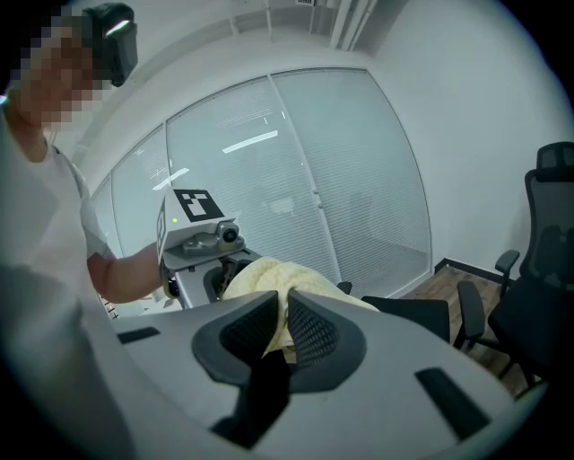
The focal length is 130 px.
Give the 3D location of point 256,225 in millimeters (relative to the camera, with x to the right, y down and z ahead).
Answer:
(-216, -8, 965)

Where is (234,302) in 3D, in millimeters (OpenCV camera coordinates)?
(-35, 50, 80)

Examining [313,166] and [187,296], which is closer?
[187,296]

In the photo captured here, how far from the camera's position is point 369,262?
39.11 inches

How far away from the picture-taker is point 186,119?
88.1 centimetres

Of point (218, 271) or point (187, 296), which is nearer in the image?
point (187, 296)

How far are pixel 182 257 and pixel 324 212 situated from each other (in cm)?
93.2

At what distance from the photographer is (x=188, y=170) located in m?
0.924

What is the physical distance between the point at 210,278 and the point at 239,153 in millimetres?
1042

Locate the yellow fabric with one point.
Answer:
[268, 275]

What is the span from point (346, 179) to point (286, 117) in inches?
26.56

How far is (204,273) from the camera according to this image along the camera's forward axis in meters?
0.115

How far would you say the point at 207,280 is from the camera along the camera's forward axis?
0.113 metres

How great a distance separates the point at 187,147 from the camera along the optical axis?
0.907 metres

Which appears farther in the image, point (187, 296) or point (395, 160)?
point (395, 160)

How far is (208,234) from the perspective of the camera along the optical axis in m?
0.141

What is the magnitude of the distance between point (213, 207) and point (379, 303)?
2.930ft

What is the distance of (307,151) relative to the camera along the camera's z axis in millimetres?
920
